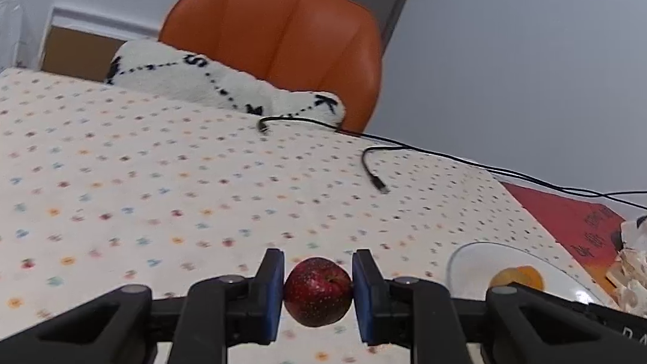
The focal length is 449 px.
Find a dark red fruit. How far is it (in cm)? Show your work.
Pixel: (318, 292)
Endpoints: (319, 256), (319, 327)
Apparent span = 327 - 256 = 71 px
Physical span ~ 2.3 cm
Distance from the camera = focal length * physical span / apparent span = 449 * 2.3 / 71 = 14.5 cm
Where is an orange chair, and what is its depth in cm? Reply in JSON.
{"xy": [277, 29], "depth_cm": 94.6}
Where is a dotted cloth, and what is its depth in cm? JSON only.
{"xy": [85, 186], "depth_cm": 29.6}
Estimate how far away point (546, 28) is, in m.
1.159
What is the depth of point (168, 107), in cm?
47.4
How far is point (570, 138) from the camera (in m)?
1.050
